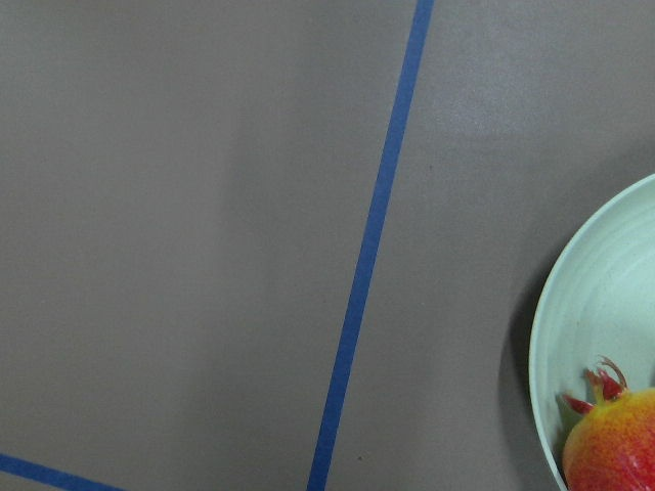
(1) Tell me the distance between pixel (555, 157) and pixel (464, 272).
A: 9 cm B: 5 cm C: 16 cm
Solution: A
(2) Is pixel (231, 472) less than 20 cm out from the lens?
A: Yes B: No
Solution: B
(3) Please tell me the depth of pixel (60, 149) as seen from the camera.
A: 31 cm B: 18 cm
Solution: A
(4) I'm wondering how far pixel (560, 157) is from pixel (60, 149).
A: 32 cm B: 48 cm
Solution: A
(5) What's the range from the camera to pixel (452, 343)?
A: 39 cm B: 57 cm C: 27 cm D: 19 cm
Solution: C
